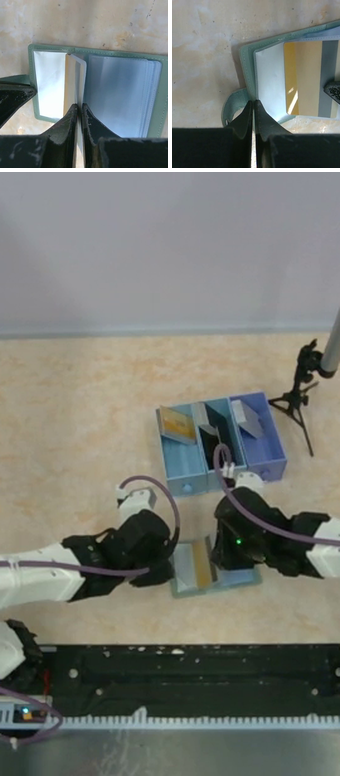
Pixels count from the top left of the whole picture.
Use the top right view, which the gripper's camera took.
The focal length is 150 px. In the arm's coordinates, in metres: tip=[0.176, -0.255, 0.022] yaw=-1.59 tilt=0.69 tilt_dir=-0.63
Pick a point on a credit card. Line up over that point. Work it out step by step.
Credit card: pixel (310, 77)
Going straight down, the gripper lands at: (250, 99)
Gap right in the image ≈ 0.056 m
Gap up in the image ≈ 0.024 m
Image right, in the arm's axes = (cos(yaw), sin(yaw)) = (cos(-1.59), sin(-1.59)) = (-0.019, -1.000)
Image up, in the arm's axes = (-sin(yaw), cos(yaw)) = (1.000, -0.019)
Move = gap right * image right + gap up * image up = 0.056 * (-0.019, -1.000) + 0.024 * (1.000, -0.019) = (0.023, -0.056) m
New position = tip + move = (0.176, -0.255) + (0.023, -0.056) = (0.199, -0.311) m
Distance to move = sqrt(0.023^2 + (-0.056)^2) = 0.061 m
Lined up before the move (within 0.02 m)? 0.061 >= 0.02, so no
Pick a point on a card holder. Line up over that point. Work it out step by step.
Card holder: pixel (246, 63)
Going straight down, the gripper lands at: (250, 99)
Gap right in the image ≈ -0.005 m
Gap up in the image ≈ 0.040 m
Image right, in the arm's axes = (cos(yaw), sin(yaw)) = (cos(-1.59), sin(-1.59)) = (-0.019, -1.000)
Image up, in the arm's axes = (-sin(yaw), cos(yaw)) = (1.000, -0.019)
Move = gap right * image right + gap up * image up = -0.005 * (-0.019, -1.000) + 0.040 * (1.000, -0.019) = (0.040, 0.004) m
New position = tip + move = (0.176, -0.255) + (0.040, 0.004) = (0.216, -0.251) m
Distance to move = sqrt(0.040^2 + 0.004^2) = 0.040 m
Lined up before the move (within 0.02 m)? 0.040 >= 0.02, so no
